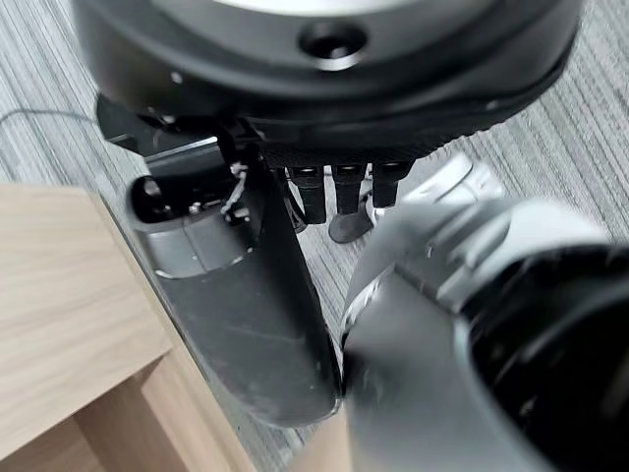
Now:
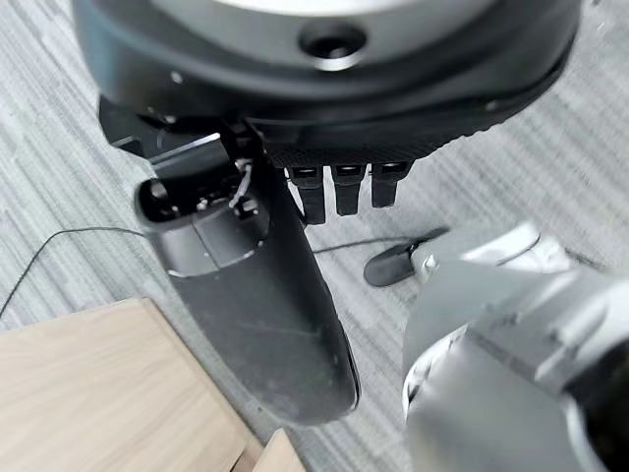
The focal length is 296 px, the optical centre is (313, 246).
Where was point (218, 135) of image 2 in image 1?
on the gripper
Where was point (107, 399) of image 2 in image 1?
[30, 266]
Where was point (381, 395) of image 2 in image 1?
hidden
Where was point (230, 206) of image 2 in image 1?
moved
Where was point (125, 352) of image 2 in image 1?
[59, 231]
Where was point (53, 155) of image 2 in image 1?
[22, 27]
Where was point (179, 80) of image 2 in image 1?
on the gripper
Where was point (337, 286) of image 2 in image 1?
hidden
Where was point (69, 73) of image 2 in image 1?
out of view
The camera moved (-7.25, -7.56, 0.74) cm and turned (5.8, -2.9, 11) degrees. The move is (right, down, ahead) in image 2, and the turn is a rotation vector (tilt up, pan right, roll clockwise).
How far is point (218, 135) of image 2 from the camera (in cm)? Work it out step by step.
In image 1: it moves with the camera, so can't triangulate
Depth by eye ≈ 6.0 cm
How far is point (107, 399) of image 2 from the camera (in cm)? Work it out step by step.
In image 1: (30, 266)
Lens distortion: small
With the camera's turn undone = (30, 266) rotated by (-5.8, 2.9, -11) degrees = (63, 346)
Shift in y = 346 − 399 = -53 px
Pixels from centre = 346 − 246 = 100 px
Depth = (focal length × move down − pixels from centre × move ahead) ÷ shift = (296 × (-7.56) − 100 × 0.74) ÷ (-53) = (-2237.76 − 74) ÷ (-53) = -2311.76 ÷ (-53) = 43.6 cm
